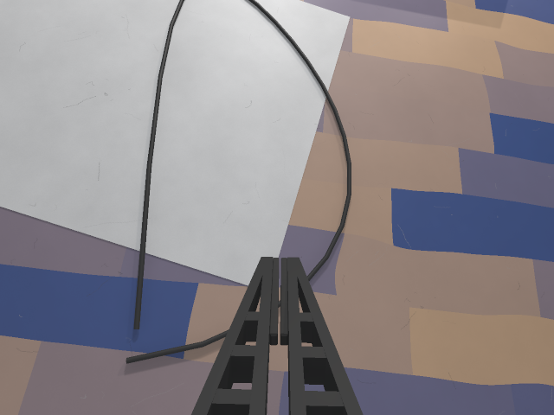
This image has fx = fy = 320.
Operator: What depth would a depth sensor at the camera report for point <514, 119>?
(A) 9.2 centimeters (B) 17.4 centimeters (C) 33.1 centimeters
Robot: C
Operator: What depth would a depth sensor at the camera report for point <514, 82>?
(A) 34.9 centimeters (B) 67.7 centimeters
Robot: A
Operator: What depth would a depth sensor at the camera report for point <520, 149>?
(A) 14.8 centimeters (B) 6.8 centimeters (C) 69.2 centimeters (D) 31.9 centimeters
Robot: D
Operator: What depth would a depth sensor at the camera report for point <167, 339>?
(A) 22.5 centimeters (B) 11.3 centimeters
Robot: A
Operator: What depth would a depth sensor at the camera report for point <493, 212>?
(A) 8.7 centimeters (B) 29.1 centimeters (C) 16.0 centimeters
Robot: B
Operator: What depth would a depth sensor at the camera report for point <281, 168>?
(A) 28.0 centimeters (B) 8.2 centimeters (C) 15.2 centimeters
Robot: A
